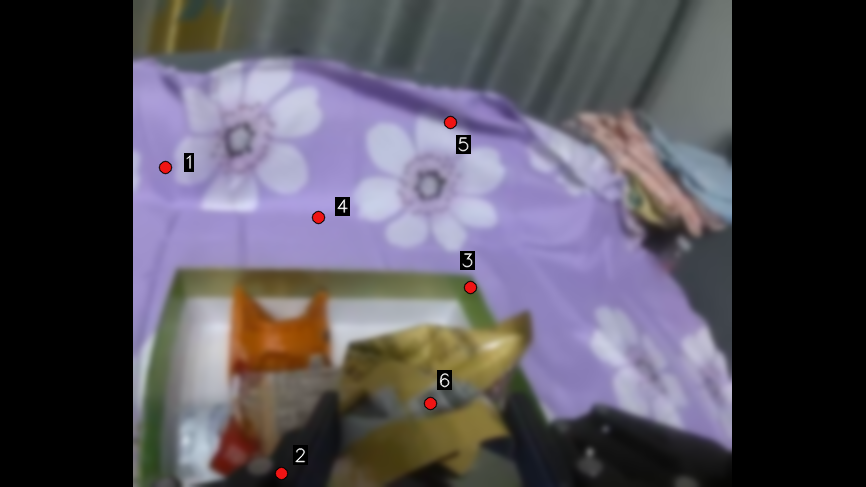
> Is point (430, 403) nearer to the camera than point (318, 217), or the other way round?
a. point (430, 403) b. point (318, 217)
a.
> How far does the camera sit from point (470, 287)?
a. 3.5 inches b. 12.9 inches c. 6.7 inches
b.
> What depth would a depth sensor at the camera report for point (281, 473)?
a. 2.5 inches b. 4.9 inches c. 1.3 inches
a.
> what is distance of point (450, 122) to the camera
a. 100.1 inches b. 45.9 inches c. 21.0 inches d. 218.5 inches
c.
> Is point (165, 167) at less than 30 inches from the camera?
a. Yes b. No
a.
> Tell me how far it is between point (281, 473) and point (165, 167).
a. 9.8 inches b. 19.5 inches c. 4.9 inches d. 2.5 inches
b.
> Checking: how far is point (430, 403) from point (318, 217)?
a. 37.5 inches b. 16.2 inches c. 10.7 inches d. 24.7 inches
b.
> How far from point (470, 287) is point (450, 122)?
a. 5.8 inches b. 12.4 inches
b.
